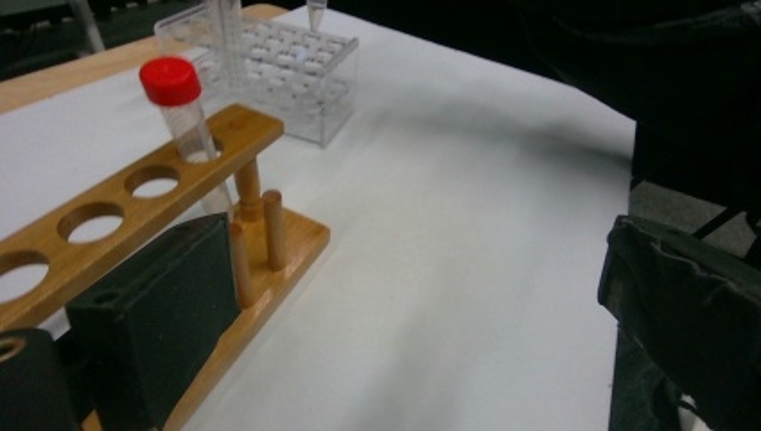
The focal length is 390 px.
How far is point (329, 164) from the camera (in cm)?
33.8
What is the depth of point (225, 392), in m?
0.20
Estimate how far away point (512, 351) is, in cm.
22.8
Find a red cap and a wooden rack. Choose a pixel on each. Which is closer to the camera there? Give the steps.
Red cap: pixel (169, 81), depth: about 14.8 cm
Wooden rack: pixel (280, 239), depth: about 21.5 cm
Compare the depths: 14.8 < 21.5
Closer: red cap
